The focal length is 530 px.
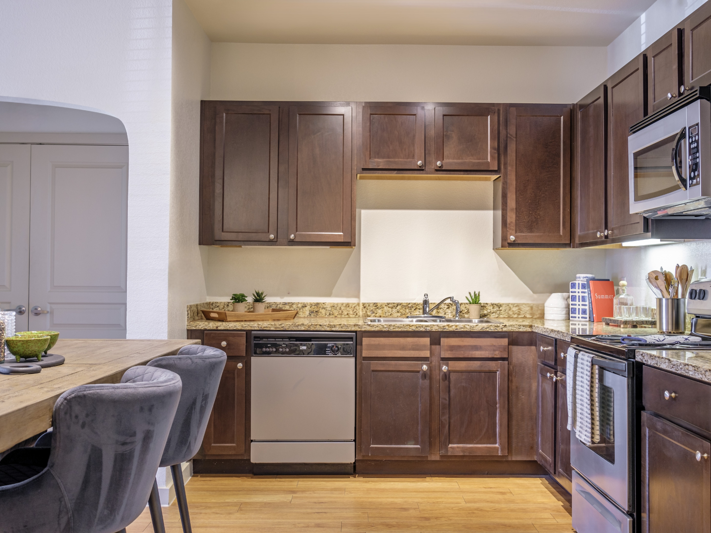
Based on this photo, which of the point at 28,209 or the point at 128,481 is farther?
the point at 28,209

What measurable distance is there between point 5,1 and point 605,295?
12.5 feet

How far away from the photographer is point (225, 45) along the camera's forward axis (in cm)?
367

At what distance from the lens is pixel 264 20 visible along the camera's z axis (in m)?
3.31

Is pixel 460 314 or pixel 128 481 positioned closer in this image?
pixel 128 481

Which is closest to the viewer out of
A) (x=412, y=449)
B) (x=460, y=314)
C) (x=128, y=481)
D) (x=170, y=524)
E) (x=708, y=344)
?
(x=128, y=481)

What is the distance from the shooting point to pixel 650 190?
2.30 m

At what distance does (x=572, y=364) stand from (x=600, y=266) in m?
1.52

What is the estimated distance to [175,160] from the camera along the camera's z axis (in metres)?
2.91

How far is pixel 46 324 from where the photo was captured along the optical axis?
12.4ft

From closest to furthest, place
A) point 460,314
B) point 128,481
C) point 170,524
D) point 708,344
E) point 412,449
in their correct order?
point 128,481 < point 708,344 < point 170,524 < point 412,449 < point 460,314

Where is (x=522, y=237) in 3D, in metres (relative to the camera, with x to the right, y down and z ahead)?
(1.06, -0.18, 3.33)

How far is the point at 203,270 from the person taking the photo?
3.53 metres

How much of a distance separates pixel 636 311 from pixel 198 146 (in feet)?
9.02

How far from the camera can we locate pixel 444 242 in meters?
3.64

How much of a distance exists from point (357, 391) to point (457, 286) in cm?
109

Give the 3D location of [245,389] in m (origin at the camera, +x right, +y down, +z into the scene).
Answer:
(-0.64, 0.71, 3.05)

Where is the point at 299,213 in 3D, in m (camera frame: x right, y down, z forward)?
(-0.35, -0.33, 3.32)

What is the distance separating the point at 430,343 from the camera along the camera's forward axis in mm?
3062

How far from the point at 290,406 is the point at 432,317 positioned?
111 centimetres

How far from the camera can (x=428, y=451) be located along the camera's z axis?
3046 millimetres

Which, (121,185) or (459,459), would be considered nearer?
(459,459)

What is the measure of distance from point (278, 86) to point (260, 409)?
217cm
